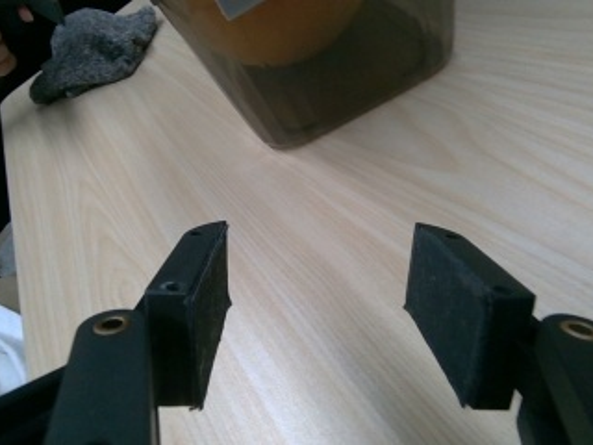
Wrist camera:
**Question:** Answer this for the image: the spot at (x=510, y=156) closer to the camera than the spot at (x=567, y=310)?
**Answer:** No.

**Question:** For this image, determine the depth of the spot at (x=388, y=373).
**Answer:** 0.148 meters.

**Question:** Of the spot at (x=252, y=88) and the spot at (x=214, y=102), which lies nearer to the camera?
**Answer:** The spot at (x=252, y=88).

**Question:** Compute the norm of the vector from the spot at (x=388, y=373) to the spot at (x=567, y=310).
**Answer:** 0.064 meters.

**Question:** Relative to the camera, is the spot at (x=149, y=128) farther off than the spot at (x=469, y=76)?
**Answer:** Yes.

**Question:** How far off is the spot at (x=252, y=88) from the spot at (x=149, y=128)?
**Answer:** 0.165 meters.

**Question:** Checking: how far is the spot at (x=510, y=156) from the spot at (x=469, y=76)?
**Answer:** 0.063 meters.

